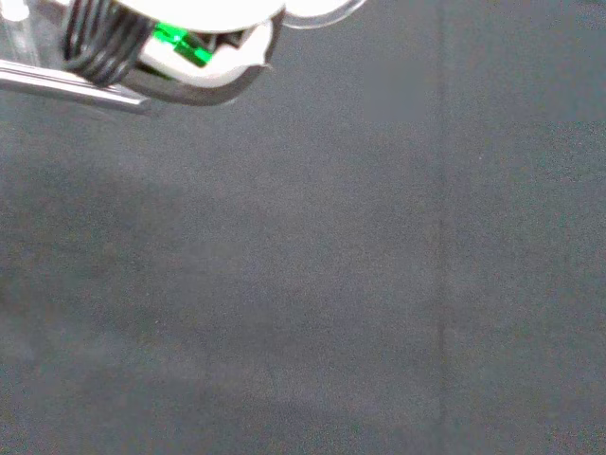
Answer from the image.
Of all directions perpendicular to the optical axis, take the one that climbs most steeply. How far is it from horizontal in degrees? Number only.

34

